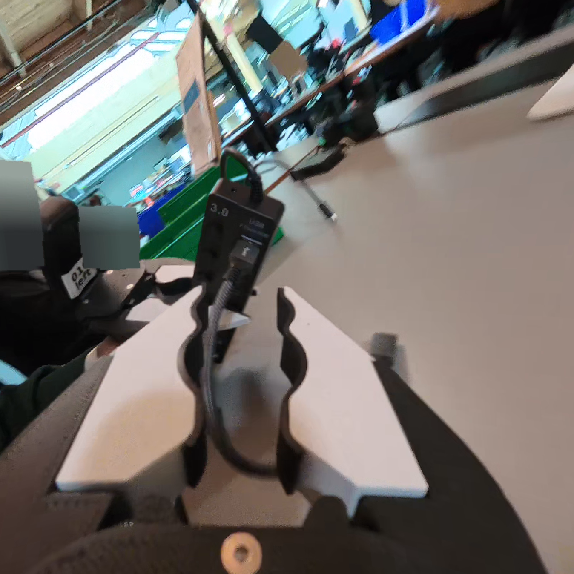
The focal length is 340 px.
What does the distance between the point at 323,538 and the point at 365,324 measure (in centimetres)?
24.0

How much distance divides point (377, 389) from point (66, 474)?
2.75 inches

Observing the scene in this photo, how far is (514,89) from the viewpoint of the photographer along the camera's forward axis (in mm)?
503

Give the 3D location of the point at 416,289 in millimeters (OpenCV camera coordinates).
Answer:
(99, 6, 285)

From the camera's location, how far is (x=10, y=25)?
14.320 ft

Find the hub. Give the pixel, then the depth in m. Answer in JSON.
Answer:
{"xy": [233, 228], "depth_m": 0.221}

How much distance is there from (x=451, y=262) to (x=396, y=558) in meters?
0.270

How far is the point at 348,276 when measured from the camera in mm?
356

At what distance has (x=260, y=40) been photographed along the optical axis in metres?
2.657

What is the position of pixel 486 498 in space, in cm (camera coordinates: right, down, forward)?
(3.5, 3.8, 6.3)

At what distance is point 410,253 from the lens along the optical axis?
332 mm

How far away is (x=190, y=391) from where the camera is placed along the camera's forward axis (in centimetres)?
7.9

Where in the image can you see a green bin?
(185, 219)

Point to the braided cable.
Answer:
[211, 351]

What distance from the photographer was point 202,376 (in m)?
0.172

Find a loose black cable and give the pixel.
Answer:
[317, 205]

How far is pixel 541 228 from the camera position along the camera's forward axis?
269mm
